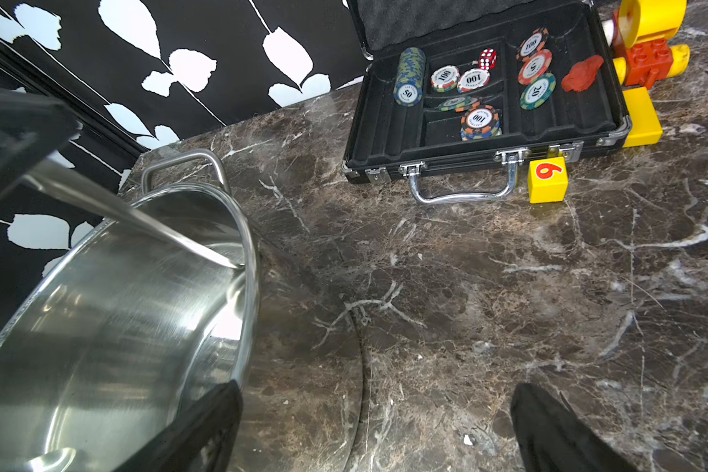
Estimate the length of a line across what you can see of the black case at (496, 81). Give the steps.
True span ≈ 29.8 cm
Opposite edges: (362, 83), (617, 81)
Span in pixels = √((617 − 362)² + (83 − 81)²) = 255 px
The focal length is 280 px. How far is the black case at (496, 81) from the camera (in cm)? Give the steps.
Depth = focal length × true span / span in pixels = 280 × 29.8 / 255 = 32.7 cm
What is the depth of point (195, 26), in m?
0.472
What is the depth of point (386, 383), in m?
0.253
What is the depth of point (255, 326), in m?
0.130
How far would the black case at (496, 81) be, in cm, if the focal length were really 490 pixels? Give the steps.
Depth = focal length × true span / span in pixels = 490 × 29.8 / 255 = 57.3 cm
